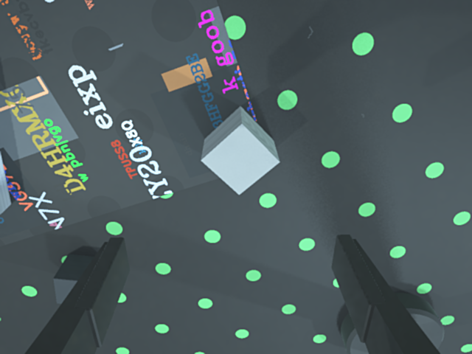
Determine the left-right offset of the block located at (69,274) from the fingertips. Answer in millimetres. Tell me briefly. Probably 125 mm to the left.
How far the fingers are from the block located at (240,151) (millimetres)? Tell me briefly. roughly 79 mm
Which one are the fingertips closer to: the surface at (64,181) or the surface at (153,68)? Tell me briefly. The surface at (153,68) sits closer.
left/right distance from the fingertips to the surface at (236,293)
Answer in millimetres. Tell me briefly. Looks like 5 mm to the right.
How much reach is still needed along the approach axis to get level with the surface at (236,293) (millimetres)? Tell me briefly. Still 118 mm.
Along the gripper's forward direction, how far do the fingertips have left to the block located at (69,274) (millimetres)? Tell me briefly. Roughly 94 mm ahead of the tips.
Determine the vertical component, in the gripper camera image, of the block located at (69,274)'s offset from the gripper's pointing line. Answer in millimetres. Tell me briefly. Offset is 96 mm down.
